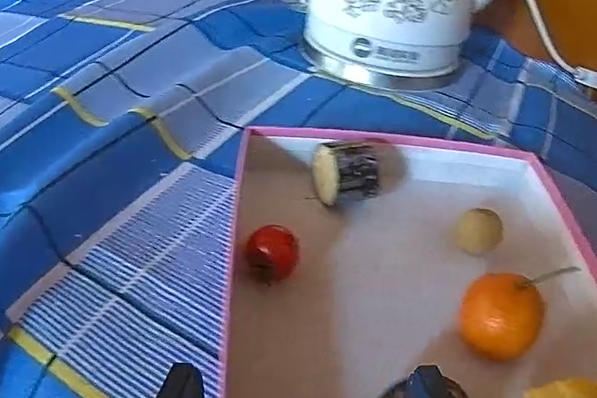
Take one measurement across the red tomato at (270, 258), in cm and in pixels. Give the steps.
Real span: about 2.8 cm
Edge pixels: (270, 224), (270, 284)
Apparent span = 284 - 224 = 60 px
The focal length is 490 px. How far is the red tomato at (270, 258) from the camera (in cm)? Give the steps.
Depth = focal length * real span / apparent span = 490 * 2.8 / 60 = 22.9 cm
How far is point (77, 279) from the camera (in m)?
0.23
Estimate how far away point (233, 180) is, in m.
0.29
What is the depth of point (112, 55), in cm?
36.7
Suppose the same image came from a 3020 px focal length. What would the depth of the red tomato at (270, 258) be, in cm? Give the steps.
Depth = focal length * real span / apparent span = 3020 * 2.8 / 60 = 140.9 cm
